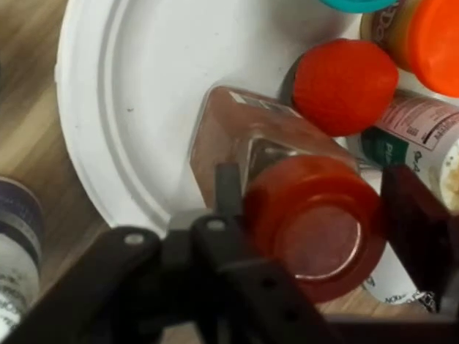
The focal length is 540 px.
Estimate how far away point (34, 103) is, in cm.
23.2
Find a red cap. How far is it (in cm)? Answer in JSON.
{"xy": [312, 203], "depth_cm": 15.2}
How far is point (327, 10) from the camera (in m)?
0.254
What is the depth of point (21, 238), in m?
0.194
